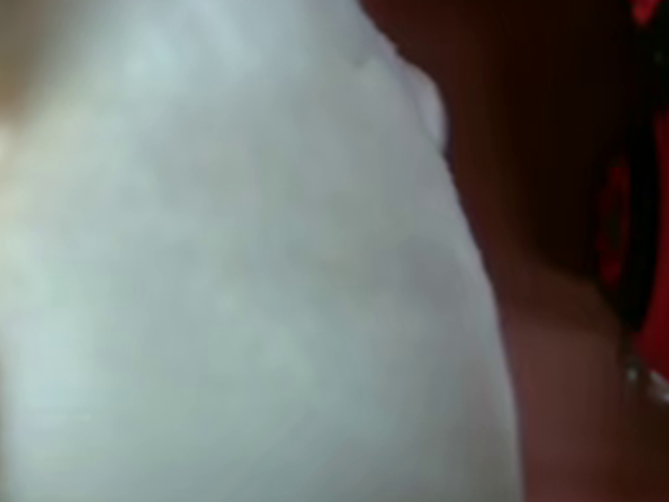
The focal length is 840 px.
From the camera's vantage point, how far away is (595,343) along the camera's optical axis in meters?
0.175

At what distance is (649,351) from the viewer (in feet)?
0.406

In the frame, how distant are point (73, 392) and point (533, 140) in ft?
0.377

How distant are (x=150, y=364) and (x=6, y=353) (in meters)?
0.013

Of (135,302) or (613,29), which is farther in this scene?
(613,29)

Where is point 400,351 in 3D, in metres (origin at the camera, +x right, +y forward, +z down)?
(0.005, 0.078, 0.009)

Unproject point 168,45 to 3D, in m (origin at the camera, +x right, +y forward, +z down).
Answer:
(-0.015, 0.074, -0.019)

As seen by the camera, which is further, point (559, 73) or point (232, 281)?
point (559, 73)

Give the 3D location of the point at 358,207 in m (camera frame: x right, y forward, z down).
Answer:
(0.002, 0.078, -0.004)

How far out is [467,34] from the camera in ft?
0.522

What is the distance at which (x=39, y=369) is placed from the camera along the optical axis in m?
0.071

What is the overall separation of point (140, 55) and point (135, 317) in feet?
0.078

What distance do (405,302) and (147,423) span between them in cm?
2.6

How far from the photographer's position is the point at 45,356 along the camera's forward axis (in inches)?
2.82

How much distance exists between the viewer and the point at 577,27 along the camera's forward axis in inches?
6.17

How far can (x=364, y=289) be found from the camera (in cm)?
7.7

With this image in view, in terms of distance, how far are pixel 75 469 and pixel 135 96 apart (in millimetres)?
34

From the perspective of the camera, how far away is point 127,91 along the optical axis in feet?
0.242

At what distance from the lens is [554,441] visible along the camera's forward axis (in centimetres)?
18.3

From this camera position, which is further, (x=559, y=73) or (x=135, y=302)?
(x=559, y=73)
